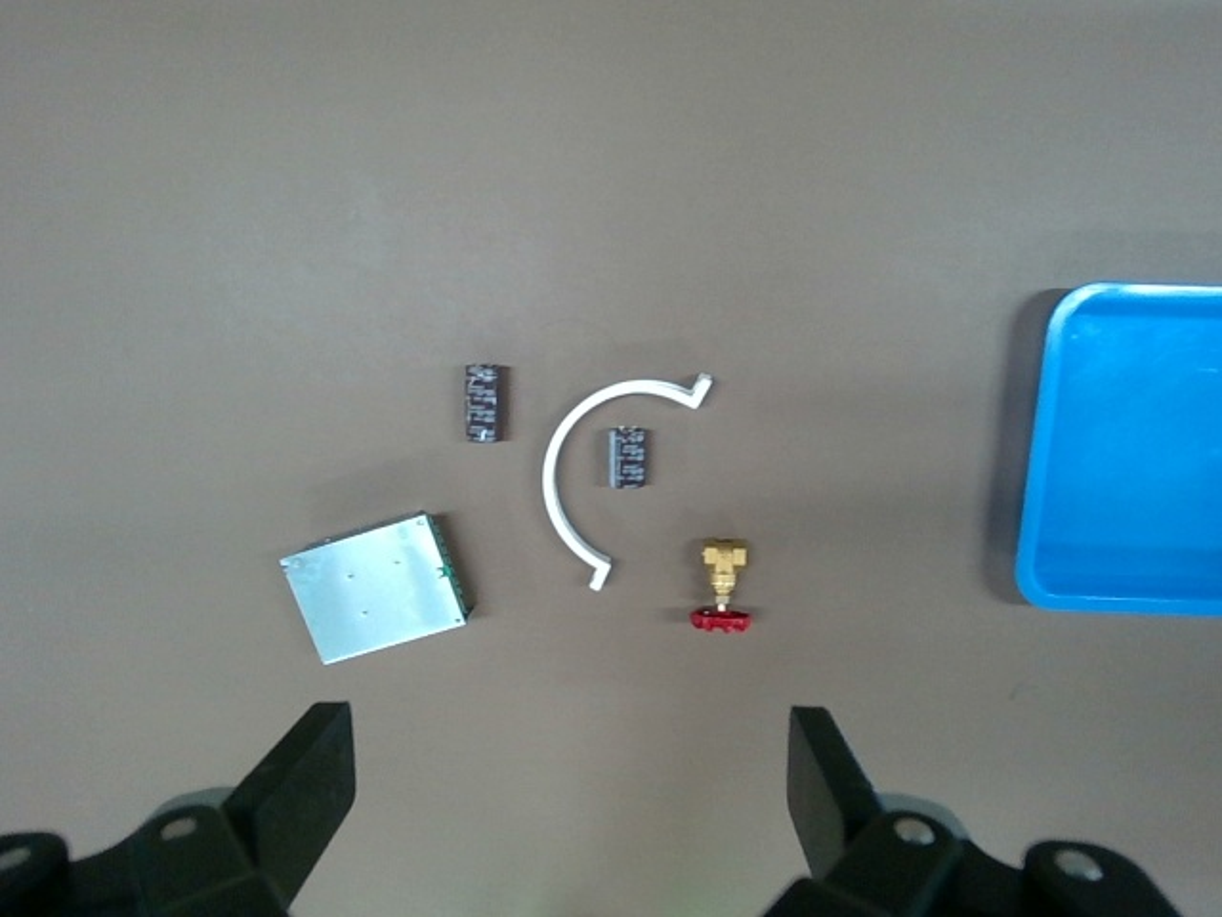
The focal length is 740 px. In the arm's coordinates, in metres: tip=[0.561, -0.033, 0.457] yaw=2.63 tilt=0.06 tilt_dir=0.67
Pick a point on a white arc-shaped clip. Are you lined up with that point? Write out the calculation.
White arc-shaped clip: pixel (638, 386)
Spot straight below the gripper: (617, 464)
Offset right in the picture ≈ 0.018 m
Offset up in the picture ≈ 0.062 m
Picture right, in the arm's axes = (cos(yaw), sin(yaw)) = (cos(2.63), sin(2.63)) = (-0.872, 0.490)
Picture up, in the arm's axes = (-sin(yaw), cos(yaw)) = (-0.490, -0.872)
Move = offset right × picture right + offset up × picture up = 0.018 × (-0.872, 0.490) + 0.062 × (-0.490, -0.872) = (-0.046, -0.045) m
Goal = tip + move = (0.561, -0.033) + (-0.046, -0.045) = (0.515, -0.078) m
Distance to move = √((-0.046)² + (-0.045)²) = 0.064 m
Lined up (within 0.02 m)? 0.064 ≥ 0.02, so no
